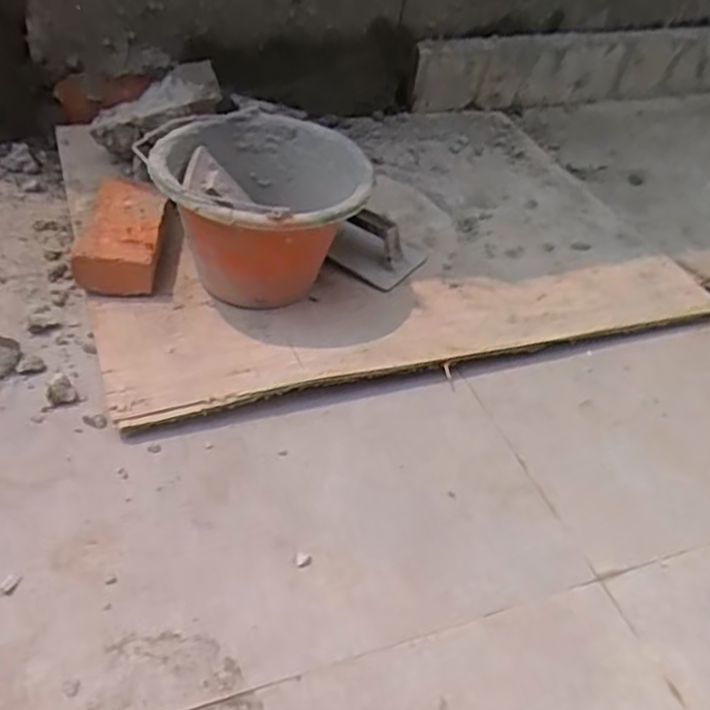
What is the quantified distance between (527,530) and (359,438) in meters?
0.193

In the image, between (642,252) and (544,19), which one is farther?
(544,19)

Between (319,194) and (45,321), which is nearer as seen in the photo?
(45,321)

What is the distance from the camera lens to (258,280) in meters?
0.884

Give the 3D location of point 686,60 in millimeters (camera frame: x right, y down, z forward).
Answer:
(688, -612, 1540)

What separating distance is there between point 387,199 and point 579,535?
628 millimetres

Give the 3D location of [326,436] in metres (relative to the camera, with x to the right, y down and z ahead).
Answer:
(-0.031, 0.086, 0.775)

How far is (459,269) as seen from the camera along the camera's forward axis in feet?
3.385

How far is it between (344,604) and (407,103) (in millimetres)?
995

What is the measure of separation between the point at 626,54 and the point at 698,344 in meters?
0.787

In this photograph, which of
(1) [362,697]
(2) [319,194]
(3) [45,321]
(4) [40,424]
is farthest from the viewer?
(2) [319,194]

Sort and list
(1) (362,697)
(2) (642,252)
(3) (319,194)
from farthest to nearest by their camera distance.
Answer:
(2) (642,252), (3) (319,194), (1) (362,697)

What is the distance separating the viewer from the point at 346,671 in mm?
606

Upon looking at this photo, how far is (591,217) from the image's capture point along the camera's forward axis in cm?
116.5

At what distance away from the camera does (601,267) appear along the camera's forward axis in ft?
3.487

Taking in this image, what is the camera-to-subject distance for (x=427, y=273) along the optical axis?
3.303ft

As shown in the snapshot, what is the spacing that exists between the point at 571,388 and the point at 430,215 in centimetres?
37.7

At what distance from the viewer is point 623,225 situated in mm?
1158

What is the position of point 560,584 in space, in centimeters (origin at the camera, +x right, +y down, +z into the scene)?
(19.2, 21.5, 69.0)

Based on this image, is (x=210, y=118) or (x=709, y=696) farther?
(x=210, y=118)

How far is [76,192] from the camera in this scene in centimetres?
103.4

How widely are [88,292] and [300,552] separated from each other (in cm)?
43.5

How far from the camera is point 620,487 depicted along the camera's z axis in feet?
2.564
